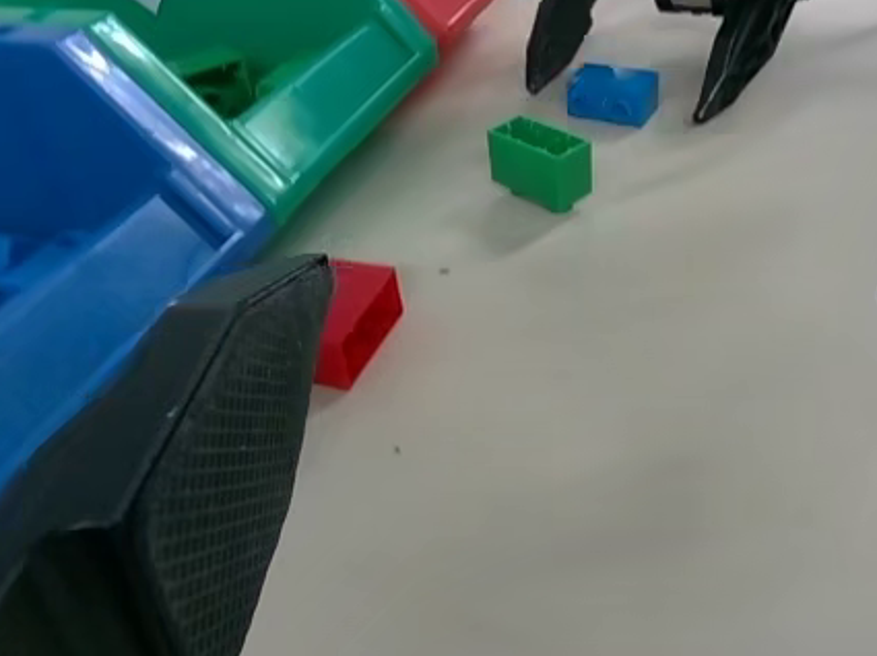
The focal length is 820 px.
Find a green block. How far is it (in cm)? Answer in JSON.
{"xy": [539, 161], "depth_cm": 25.9}
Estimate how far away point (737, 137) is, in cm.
30.0
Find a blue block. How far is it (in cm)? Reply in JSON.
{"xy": [622, 97], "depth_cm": 30.7}
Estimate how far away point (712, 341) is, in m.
0.21
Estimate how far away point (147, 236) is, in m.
0.18
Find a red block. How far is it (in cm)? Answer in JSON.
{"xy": [366, 310], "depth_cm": 20.6}
